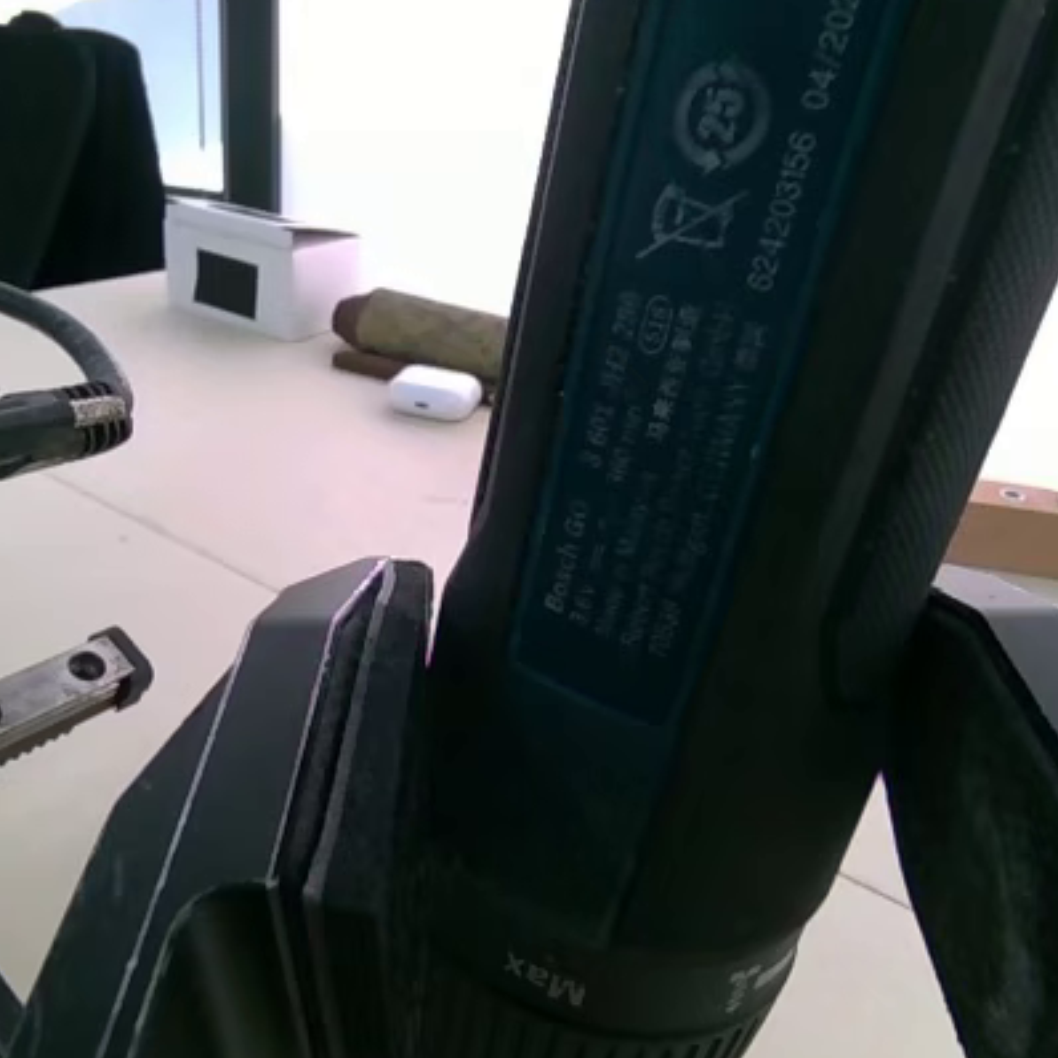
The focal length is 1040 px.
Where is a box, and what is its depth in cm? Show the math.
Pixel: (256, 269)
Opposite edges: (244, 322), (270, 216)
Size in pixels = √((270 − 244)² + (322 − 216)²) = 109 px
Physical size ≈ 7.5 cm
Distance from the camera = focal length × physical size / size in pixels = 1040 × 7.5 / 109 = 71.6 cm
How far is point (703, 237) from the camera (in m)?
0.063
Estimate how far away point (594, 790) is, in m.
0.077
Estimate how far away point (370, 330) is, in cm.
68.0
